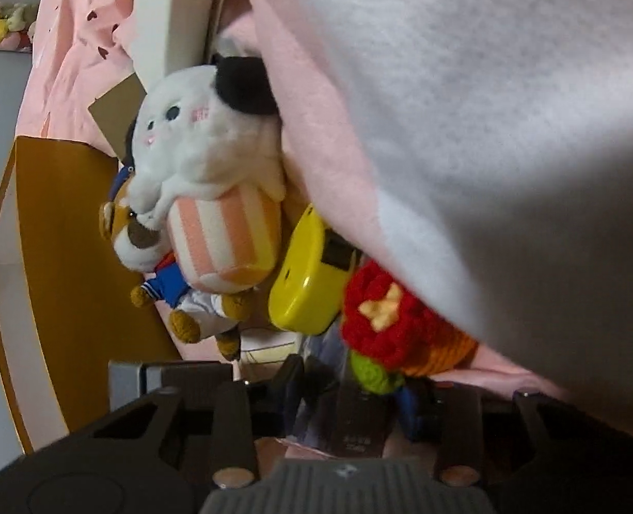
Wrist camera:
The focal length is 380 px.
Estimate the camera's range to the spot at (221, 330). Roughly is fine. 20 centimetres, roughly.
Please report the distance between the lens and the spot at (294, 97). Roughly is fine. The spot at (294, 97) sits about 9 centimetres away.
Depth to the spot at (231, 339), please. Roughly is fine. The depth is 21 centimetres.
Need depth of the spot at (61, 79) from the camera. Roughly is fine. Approximately 41 centimetres.
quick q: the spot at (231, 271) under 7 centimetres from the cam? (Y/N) N.
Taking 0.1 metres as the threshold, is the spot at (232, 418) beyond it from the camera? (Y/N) N.
